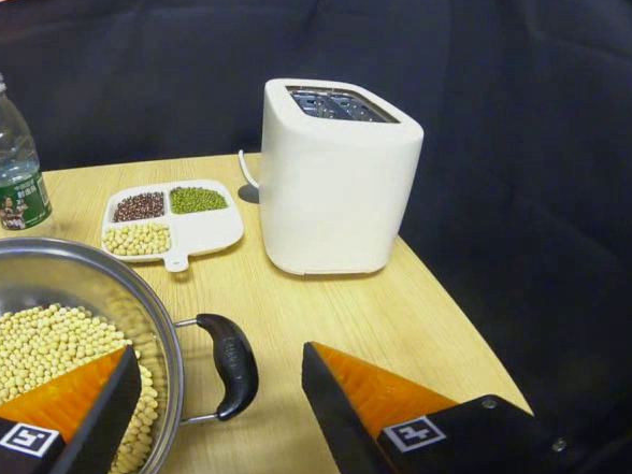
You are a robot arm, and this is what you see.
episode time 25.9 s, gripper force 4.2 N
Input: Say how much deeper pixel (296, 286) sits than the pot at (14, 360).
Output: 5.8 inches.
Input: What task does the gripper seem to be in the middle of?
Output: Probably handling the metal pot
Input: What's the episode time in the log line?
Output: 25.9 s
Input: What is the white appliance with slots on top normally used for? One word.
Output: Toasting
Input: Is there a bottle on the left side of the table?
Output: Yes, at the left edge
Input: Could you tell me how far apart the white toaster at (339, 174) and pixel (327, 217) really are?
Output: 1.7 inches.
